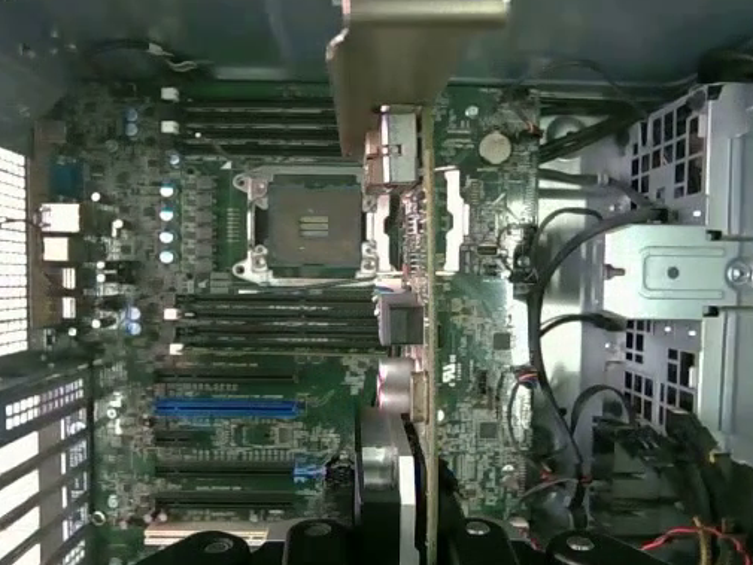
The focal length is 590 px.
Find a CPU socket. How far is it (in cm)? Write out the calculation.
Pixel: (312, 221)
Edge pixels: (246, 225), (382, 225)
Apparent size = 382 − 246 = 136 px
True size ≈ 8.5 cm
Distance = focal length × true size ÷ apparent size = 590 × 8.5 ÷ 136 = 36.9 cm
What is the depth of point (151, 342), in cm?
37.4
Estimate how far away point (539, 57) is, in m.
0.32
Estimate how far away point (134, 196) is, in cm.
37.0
